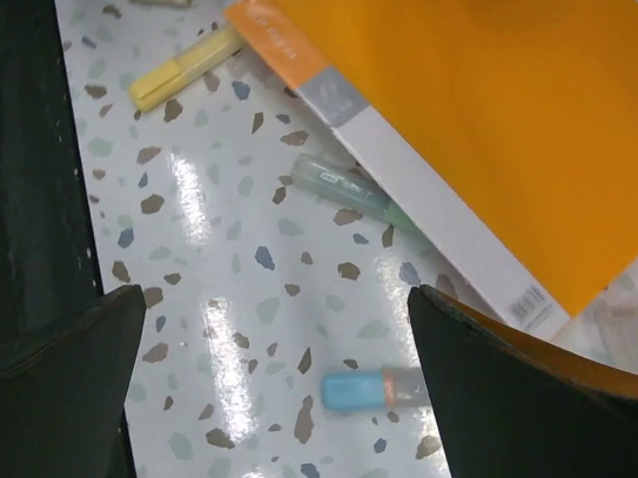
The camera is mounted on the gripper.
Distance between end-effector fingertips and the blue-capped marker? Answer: Around 177 millimeters to the blue-capped marker.
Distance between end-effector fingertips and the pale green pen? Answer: Around 192 millimeters to the pale green pen.
